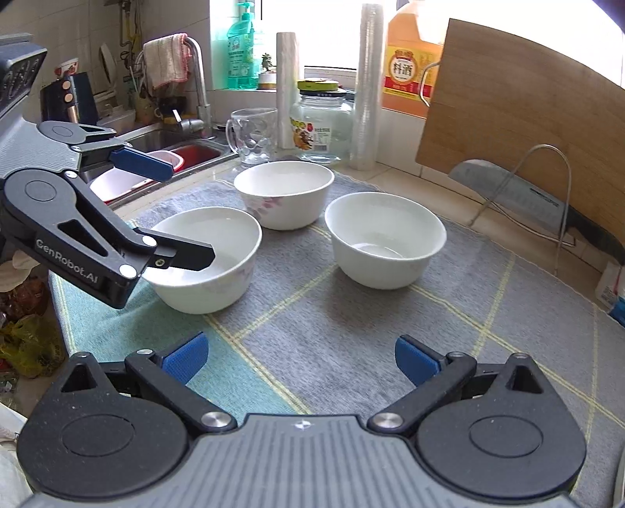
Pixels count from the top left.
Q1. am i right that point [118, 472] is further from camera than point [371, 390]
A1. no

Q2. In this picture, how far from the camera is point [199, 77]? Answer in cm. No need to be exact.
A2. 56cm

Q3. Need to know the nearer one: point [384, 54] or point [247, 224].
A3. point [247, 224]

Q4. Is point [264, 94] set back farther from the camera than point [248, 286]?
A4. yes

Q5. Can you estimate how far point [199, 77] is from point [118, 472]? Answer in cm. No need to be exact.
A5. 76cm

